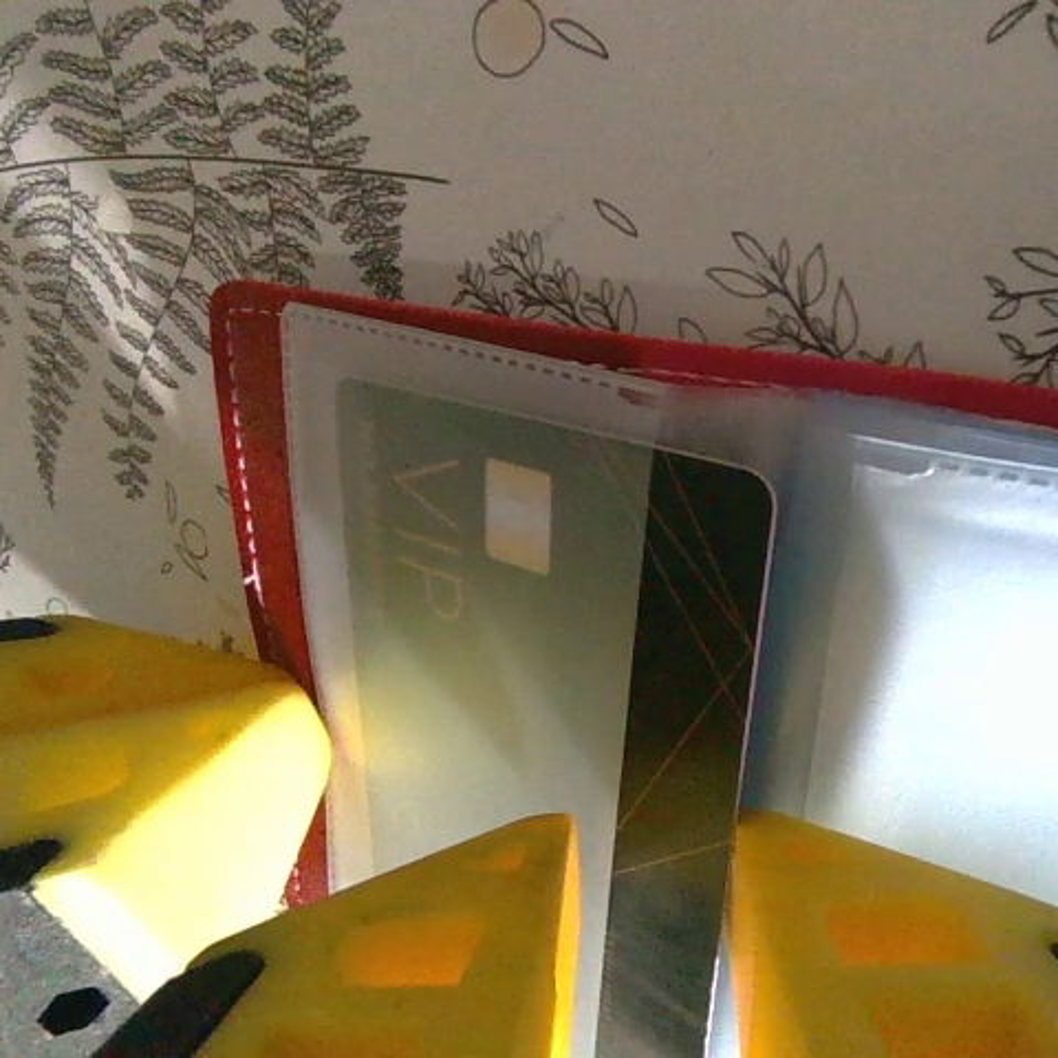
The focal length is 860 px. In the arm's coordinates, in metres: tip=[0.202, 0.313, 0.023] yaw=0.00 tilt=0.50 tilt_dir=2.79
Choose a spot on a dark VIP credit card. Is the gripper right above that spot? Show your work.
Dark VIP credit card: pixel (691, 640)
Where the gripper would land: (652, 856)
Gap right in the image ≈ 0.006 m
Gap up in the image ≈ 0.027 m
Image right, in the arm's axes = (cos(yaw), sin(yaw)) = (cos(0.00), sin(0.00)) = (1.000, 0.000)
Image up, in the arm's axes = (-sin(yaw), cos(yaw)) = (0.000, 1.000)
Move = gap right × image right + gap up × image up = 0.006 × (1.000, 0.000) + 0.027 × (0.000, 1.000) = (0.006, 0.027) m
New position = tip + move = (0.202, 0.313) + (0.006, 0.027) = (0.208, 0.340) m
Length of the move = √(0.006² + 0.027²) = 0.028 m
Lined up (within 0.02 m)? 0.028 ≥ 0.02, so no
